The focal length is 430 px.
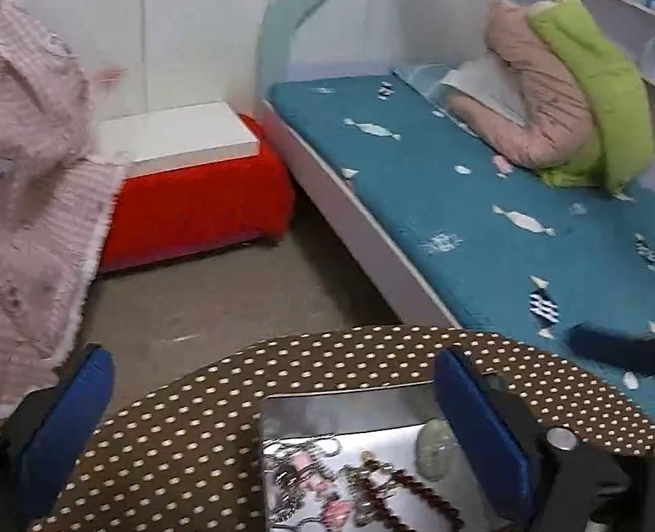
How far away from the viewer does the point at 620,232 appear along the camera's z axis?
103.5 centimetres

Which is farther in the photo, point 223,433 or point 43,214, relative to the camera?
point 43,214

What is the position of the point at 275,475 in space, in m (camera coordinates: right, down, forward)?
(-0.027, 0.127, 0.232)

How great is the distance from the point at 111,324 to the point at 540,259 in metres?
1.126

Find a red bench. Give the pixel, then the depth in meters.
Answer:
(197, 194), 1.118 meters

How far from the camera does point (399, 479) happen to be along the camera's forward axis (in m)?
0.246

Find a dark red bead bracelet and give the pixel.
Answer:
(414, 506)

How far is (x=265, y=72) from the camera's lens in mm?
1293

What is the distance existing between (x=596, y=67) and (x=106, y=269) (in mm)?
1594

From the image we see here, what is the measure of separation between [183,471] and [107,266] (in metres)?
1.058

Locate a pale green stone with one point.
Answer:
(438,450)

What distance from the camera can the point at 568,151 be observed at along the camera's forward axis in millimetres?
1069

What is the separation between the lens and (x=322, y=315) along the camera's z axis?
4.086 ft

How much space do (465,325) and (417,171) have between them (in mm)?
475

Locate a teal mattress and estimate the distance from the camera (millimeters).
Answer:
(514,229), 960 millimeters

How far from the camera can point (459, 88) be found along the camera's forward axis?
1268 millimetres

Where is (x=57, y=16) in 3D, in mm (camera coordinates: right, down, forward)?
(-742, -697, 857)

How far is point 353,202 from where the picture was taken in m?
0.998

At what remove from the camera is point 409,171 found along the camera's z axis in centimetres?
106.5

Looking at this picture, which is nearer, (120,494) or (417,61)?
(120,494)

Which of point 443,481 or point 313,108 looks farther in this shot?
point 313,108
